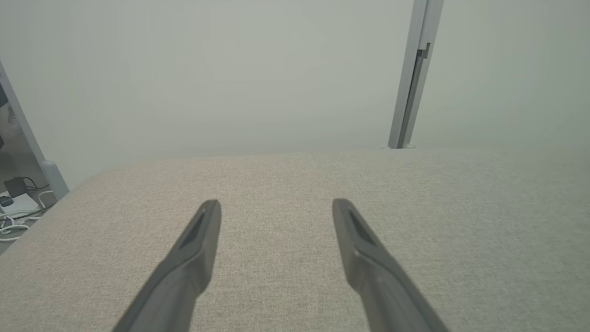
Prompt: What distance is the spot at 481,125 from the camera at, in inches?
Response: It's roughly 31.9 inches from the lens.

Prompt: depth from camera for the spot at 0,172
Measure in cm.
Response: Looks like 107.9 centimetres.

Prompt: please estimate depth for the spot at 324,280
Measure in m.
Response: The camera is 0.237 metres from the spot at 324,280.

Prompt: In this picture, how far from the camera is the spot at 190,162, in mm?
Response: Close to 467 millimetres.

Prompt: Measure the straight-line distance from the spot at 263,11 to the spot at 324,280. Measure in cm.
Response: Just about 60.2 centimetres.

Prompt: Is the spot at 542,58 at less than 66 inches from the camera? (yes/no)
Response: Yes

